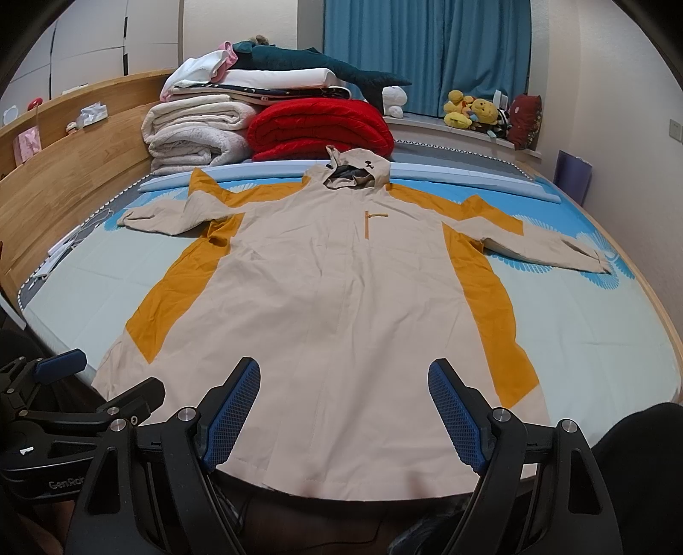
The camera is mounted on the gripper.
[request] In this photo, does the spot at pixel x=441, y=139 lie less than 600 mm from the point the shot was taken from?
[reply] No.
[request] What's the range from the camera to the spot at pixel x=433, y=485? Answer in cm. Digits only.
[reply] 19.0
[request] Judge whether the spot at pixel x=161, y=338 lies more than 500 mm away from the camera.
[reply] No.
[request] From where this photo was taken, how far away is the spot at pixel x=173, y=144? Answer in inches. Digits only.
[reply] 34.7
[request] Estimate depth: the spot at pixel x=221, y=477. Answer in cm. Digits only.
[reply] 19.9
